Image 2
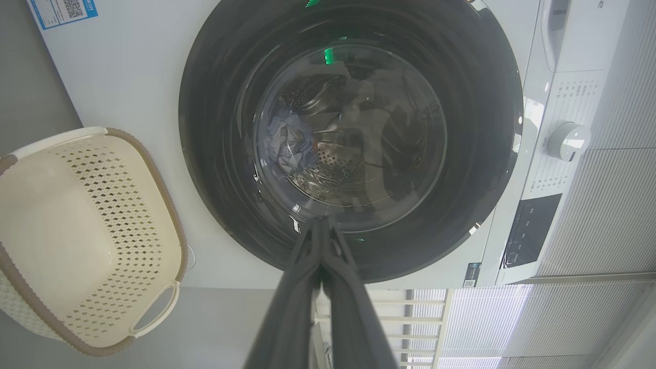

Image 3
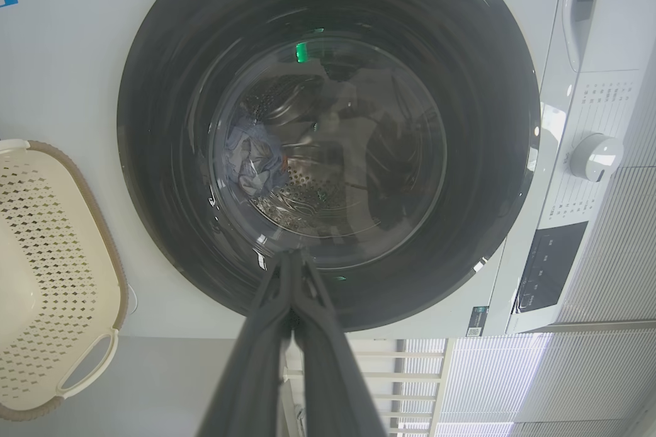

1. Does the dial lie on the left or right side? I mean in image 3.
right
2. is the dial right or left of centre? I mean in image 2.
right
